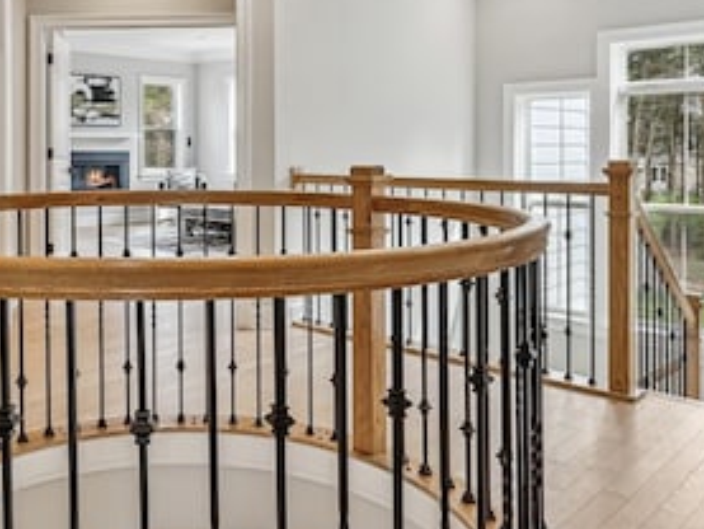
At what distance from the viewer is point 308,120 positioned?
187 inches

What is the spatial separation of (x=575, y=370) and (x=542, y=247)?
497cm

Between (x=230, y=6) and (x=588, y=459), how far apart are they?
3489 mm

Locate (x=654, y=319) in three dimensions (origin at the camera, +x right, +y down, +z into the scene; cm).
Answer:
(171, 28, 491)

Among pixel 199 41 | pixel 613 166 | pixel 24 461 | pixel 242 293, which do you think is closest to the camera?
pixel 242 293

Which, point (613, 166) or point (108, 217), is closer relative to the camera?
point (613, 166)

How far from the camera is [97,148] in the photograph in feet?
33.3

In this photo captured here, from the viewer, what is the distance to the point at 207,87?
37.4 feet

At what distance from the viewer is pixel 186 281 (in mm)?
1169

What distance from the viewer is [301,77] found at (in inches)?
184

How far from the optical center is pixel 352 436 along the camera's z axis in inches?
110

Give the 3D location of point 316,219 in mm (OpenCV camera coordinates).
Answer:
(-242, -290, 4777)

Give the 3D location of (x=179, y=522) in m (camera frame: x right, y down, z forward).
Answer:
(-0.67, 0.97, 2.94)

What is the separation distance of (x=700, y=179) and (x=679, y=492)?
3.64 metres

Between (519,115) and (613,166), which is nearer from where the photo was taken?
(613,166)

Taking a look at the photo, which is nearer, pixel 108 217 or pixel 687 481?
pixel 687 481

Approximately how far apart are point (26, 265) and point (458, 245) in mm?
732

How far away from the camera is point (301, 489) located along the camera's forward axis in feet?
9.49

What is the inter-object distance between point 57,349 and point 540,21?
451 centimetres

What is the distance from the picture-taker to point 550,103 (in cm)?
635

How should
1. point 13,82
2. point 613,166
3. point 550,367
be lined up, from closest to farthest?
point 613,166 → point 13,82 → point 550,367

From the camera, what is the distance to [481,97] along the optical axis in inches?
256

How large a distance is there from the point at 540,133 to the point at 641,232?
5.33 ft
